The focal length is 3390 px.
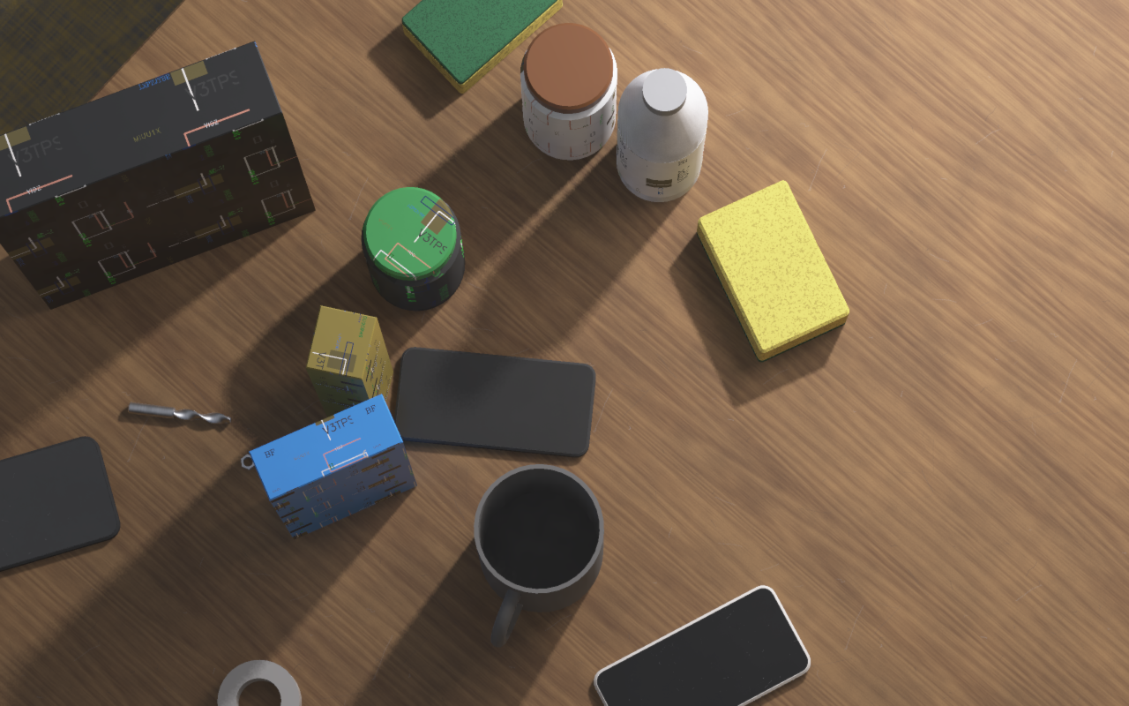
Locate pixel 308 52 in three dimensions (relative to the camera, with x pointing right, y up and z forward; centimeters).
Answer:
(-18.8, 22.1, 249.3)

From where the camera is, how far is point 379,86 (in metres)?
2.49

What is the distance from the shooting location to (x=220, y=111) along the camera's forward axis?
2202 millimetres

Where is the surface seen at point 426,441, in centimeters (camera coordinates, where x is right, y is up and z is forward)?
(-9.9, -6.4, 243.1)

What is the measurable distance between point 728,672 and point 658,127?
39.1cm

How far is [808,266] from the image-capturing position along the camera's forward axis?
95.29 inches

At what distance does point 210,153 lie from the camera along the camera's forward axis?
222.9 cm

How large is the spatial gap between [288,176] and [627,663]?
41.7 cm

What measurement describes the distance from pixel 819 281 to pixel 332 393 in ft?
1.19

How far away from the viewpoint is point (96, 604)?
241.7cm

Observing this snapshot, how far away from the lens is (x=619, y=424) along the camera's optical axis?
96.01 inches

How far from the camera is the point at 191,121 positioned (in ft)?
7.22

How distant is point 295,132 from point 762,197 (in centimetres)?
34.6

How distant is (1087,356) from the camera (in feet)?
8.03
